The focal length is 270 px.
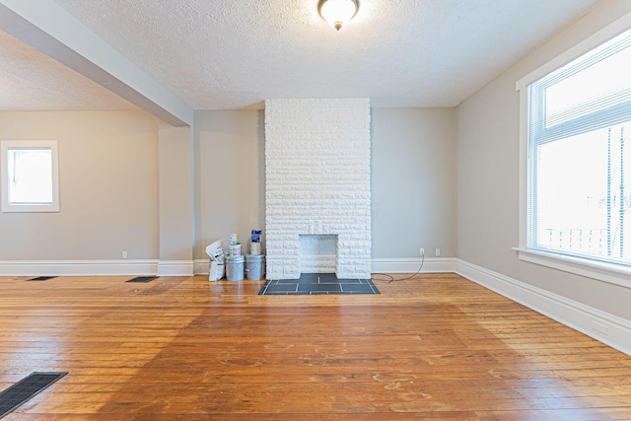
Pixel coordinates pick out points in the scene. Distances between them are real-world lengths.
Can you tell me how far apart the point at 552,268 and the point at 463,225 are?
1616mm

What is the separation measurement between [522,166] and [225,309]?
11.8ft

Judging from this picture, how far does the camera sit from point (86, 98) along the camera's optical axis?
3891mm

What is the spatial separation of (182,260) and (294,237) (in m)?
1.86

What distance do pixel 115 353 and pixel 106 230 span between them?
313 cm

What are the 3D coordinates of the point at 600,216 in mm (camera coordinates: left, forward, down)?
(-2361, 2246, 49)

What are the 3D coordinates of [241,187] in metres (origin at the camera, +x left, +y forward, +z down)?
(1.22, 4.45, -0.37)

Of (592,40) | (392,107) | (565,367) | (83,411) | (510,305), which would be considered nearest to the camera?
(83,411)

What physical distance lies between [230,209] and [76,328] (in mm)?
2380

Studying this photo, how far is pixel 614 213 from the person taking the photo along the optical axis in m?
2.14

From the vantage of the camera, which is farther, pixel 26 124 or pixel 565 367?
pixel 26 124

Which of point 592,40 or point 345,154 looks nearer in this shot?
point 592,40

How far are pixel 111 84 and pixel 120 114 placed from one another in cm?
193

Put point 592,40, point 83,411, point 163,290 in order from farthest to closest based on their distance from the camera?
1. point 163,290
2. point 592,40
3. point 83,411

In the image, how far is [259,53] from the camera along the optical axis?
2.79m

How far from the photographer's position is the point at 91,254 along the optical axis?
443 cm

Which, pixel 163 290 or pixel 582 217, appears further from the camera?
pixel 163 290

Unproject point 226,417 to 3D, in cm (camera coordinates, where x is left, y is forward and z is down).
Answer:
(47, 144, 110)

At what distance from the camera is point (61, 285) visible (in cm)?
387

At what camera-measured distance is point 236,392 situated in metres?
1.63

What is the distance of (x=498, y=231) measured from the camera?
11.2 feet

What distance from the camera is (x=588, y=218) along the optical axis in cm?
236

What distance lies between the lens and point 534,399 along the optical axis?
61.3 inches
